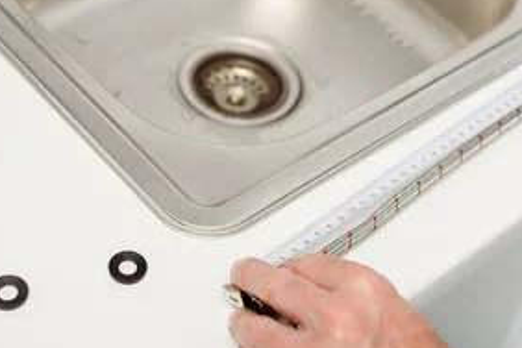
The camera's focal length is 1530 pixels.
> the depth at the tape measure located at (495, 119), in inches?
I'd estimate 46.5 inches.
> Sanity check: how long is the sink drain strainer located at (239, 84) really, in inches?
I'd guess 4.4 inches.
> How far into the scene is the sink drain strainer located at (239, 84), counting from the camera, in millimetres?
That's 1449 millimetres.
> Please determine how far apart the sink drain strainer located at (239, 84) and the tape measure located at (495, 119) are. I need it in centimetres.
Approximately 34.0 centimetres.
